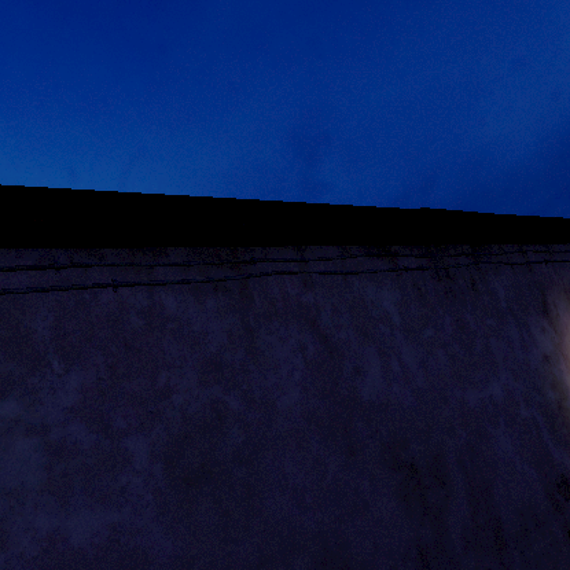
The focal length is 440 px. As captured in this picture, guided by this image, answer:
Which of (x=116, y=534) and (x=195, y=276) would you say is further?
(x=195, y=276)

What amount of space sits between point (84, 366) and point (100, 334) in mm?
156

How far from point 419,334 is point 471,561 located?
1.40 m

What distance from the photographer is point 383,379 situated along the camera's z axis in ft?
8.87

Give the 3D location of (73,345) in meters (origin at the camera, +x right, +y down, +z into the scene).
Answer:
(-0.91, 0.27, 1.91)

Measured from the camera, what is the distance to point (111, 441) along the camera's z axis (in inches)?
72.6

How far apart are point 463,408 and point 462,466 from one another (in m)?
0.38

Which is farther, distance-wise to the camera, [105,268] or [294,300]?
[294,300]

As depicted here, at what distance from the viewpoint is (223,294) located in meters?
2.36

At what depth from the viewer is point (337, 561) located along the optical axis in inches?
83.8

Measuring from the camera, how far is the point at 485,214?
12.6ft

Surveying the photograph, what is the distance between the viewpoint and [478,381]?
3143 mm

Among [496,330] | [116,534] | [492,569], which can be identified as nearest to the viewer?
[116,534]

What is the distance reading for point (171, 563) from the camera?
1.78 m

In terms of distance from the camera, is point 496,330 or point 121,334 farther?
point 496,330

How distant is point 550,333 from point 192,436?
3351 mm

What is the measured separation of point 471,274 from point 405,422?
1524 millimetres

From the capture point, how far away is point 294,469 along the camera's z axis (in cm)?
220

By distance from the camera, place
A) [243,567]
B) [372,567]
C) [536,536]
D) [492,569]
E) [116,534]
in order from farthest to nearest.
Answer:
1. [536,536]
2. [492,569]
3. [372,567]
4. [243,567]
5. [116,534]

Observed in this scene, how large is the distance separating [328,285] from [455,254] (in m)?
1.36

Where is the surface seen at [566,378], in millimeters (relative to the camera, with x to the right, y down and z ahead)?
(2443, 819, 3728)

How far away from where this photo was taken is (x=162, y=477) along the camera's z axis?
1887mm

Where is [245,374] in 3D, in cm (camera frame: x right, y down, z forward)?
(-20, 47, 226)
